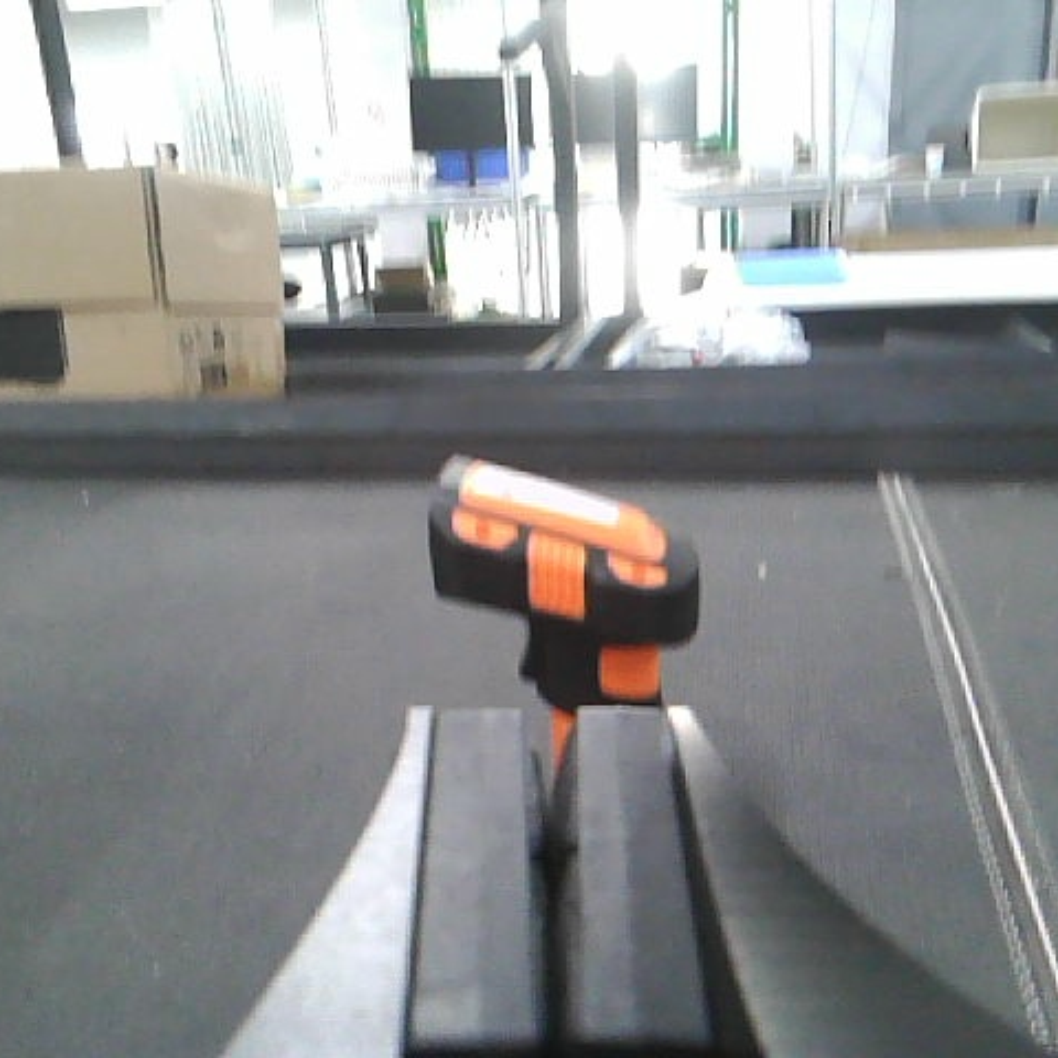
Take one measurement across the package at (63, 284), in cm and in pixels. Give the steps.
Actual size ≈ 22.0 cm
Edges: (63, 170), (63, 397)
Apparent size = 397 - 170 = 227 px
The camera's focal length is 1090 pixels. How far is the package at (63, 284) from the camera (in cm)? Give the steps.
Depth = focal length * actual size / apparent size = 1090 * 22.0 / 227 = 105.6 cm
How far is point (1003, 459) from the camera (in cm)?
92.4
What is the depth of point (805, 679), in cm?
62.6
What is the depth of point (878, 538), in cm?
81.3
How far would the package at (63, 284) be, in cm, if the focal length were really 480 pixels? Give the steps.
Depth = focal length * actual size / apparent size = 480 * 22.0 / 227 = 46.5 cm
